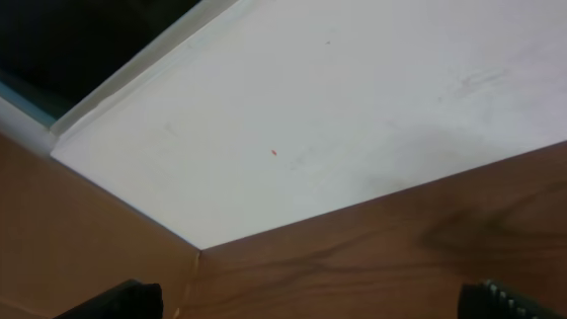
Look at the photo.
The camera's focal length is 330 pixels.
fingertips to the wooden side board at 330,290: 42.5 cm.
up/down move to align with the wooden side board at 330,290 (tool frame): Down: 29.4 cm.
